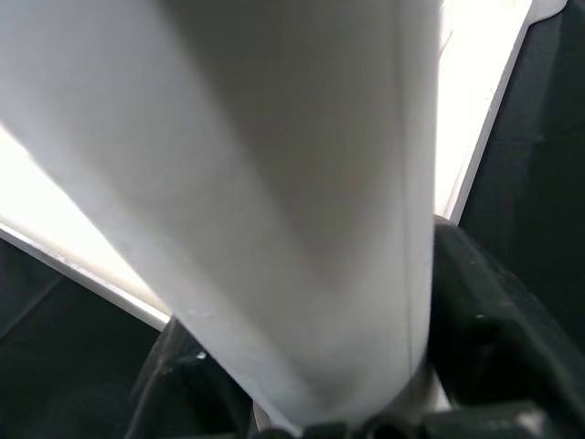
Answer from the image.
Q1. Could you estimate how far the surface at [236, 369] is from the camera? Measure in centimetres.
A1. 6.7 centimetres

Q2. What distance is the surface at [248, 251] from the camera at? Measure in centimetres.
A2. 5.9 centimetres

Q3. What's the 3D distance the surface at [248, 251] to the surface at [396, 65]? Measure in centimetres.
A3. 3.5 centimetres

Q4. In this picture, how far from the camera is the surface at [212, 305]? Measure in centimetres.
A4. 6.7 centimetres

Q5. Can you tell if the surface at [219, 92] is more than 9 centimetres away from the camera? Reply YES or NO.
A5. NO

